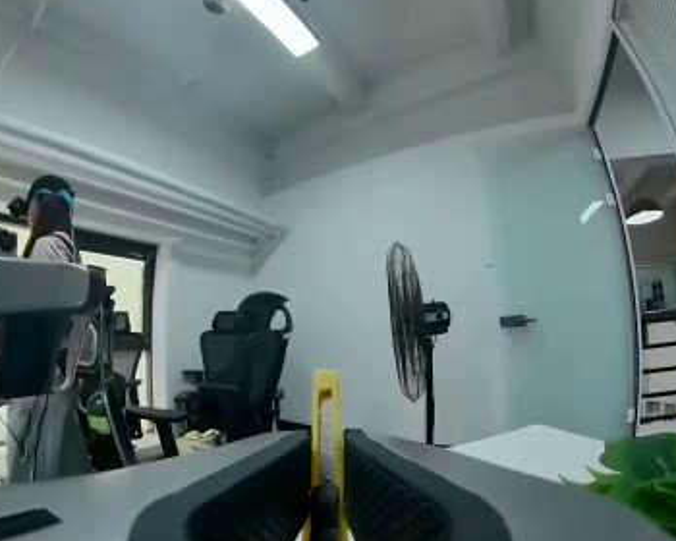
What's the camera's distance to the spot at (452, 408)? 6.2 feet
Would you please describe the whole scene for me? This is an indoor room with white walls, a bright ceiling light and a glass panel on the right. A black office chair and a black standing fan are in the background, and a person wearing headgear stands on the left. In the foreground, dark gripper jaws hold a yellow tool, with green leaves at the lower right.
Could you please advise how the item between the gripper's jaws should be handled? Please hold it firmly by its body and keep any blade retracted when it isn't cutting.
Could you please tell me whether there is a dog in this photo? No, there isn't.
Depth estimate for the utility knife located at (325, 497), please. 0.3 feet
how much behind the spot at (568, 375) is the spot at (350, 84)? 3.2 feet
